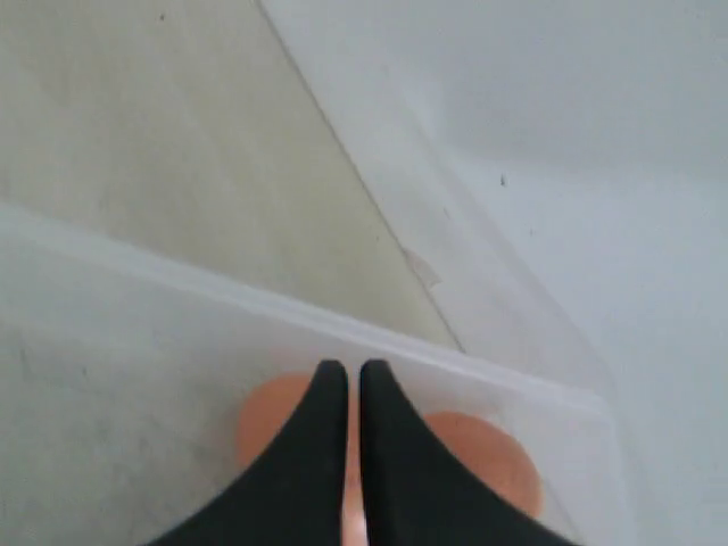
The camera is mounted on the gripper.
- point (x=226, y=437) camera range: 19 cm
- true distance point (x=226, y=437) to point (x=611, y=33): 18 cm
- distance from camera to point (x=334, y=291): 24 cm
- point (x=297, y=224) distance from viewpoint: 25 cm
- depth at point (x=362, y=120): 25 cm
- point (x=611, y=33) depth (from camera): 17 cm
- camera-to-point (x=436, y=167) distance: 23 cm
